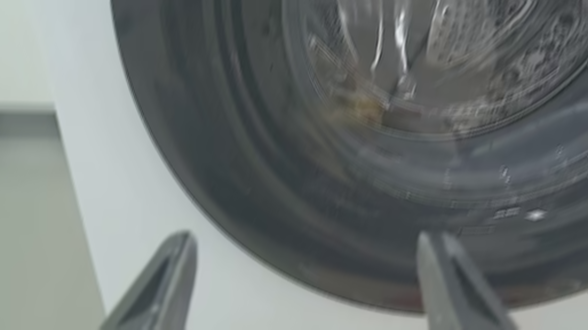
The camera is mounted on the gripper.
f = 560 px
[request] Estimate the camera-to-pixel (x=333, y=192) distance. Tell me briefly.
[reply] That's 41.8 cm.
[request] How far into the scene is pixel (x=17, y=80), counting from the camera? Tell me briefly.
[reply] It's 111.6 cm away.
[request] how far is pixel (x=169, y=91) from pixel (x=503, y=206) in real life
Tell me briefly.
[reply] roughly 27.5 cm
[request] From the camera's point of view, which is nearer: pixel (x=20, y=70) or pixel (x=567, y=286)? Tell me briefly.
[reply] Pixel (x=567, y=286), by the look of it.
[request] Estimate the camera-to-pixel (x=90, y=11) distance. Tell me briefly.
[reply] I'd say 35.5 cm.
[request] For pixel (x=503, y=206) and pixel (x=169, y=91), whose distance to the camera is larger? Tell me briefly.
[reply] That's pixel (x=503, y=206).
